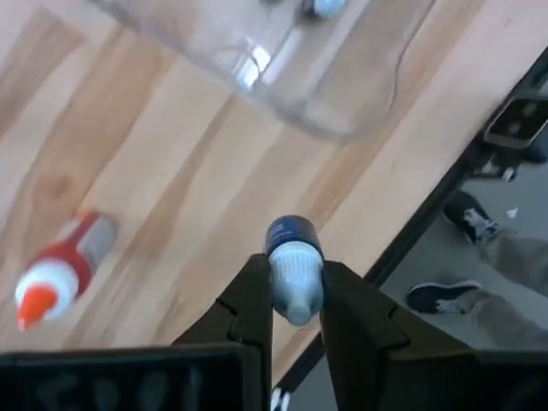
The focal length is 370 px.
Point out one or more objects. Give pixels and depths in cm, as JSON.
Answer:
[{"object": "small blue-capped bottle", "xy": [296, 274], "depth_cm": 9.5}]

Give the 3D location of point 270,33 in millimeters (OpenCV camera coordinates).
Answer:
(-3, -121, 260)

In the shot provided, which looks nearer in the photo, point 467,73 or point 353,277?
point 353,277

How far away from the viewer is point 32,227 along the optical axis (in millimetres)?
268

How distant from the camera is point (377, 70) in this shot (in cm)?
28.3

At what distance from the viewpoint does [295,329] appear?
1.108 feet

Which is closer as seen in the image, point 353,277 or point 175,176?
point 353,277

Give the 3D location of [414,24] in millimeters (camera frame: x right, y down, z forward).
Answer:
(105, -135, 278)

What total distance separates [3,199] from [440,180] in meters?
0.343

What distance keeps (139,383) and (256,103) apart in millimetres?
255

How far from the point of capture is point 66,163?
260mm

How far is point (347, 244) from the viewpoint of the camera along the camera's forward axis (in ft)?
1.059

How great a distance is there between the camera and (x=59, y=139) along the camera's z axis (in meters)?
0.254

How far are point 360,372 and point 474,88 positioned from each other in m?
0.302

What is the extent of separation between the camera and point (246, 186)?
29.0 cm

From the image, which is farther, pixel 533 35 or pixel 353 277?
pixel 533 35

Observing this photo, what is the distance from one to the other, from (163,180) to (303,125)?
0.114 metres

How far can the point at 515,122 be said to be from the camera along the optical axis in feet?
0.933
